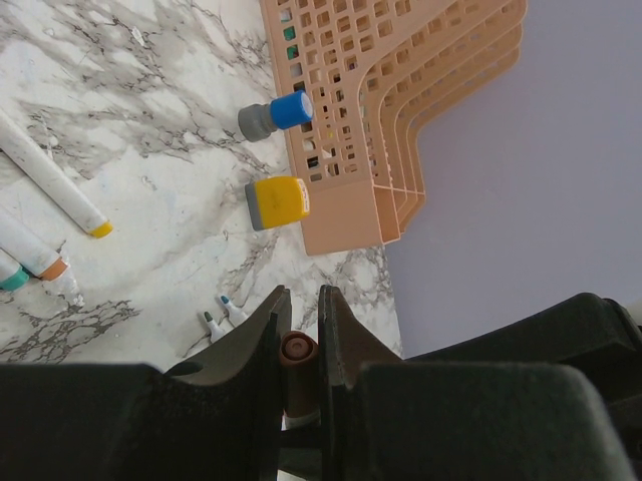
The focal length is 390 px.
The blue cylinder at column 291, row 110 has a width of 0.036 m.
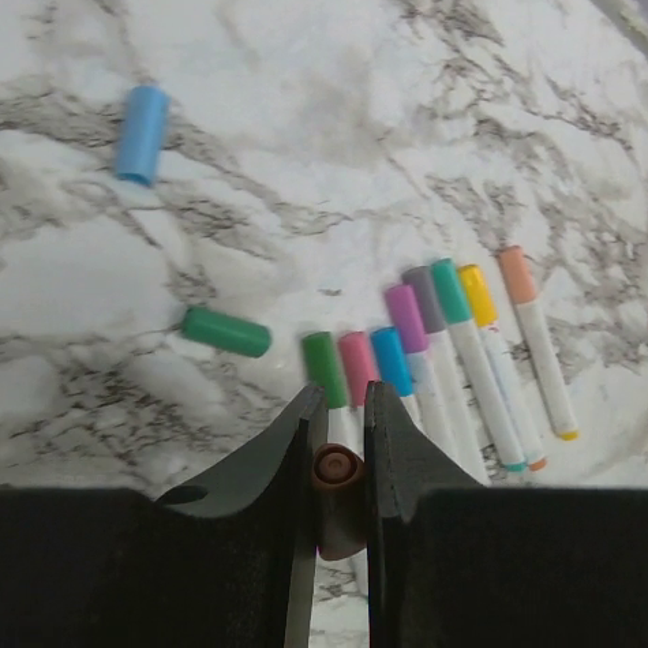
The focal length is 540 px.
The green cap at column 227, row 333 has a width of 0.012 m.
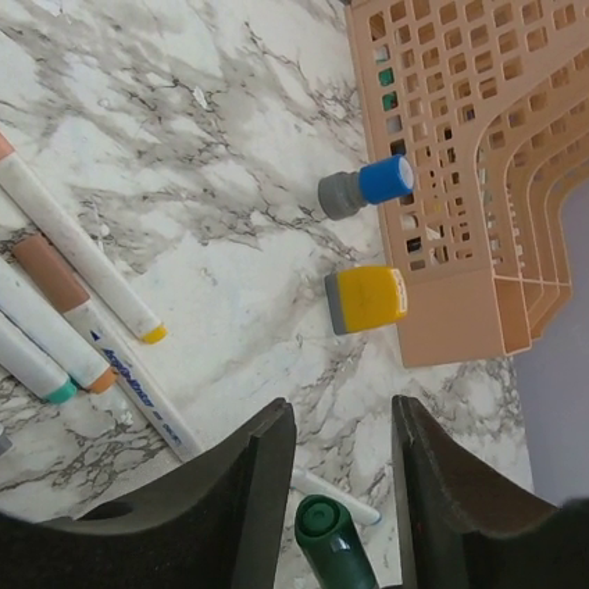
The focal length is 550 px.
The small blue pen cap at column 388, row 179 has a width of 0.026 m.
